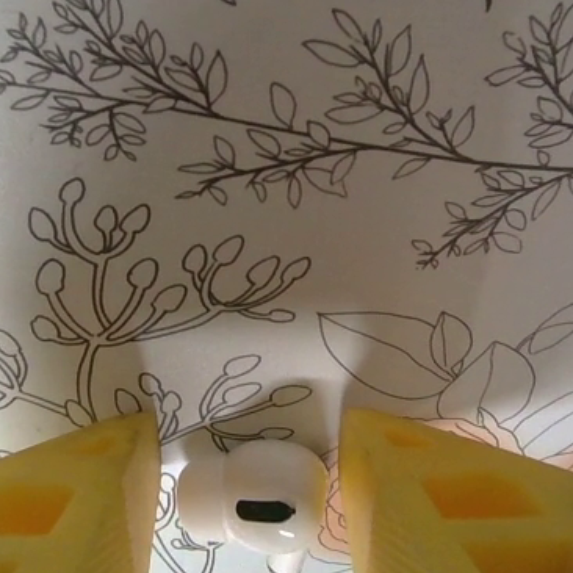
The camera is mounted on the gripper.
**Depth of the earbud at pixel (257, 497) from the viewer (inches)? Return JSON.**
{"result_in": 3.7}

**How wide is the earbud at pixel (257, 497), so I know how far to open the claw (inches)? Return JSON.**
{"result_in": 0.9}

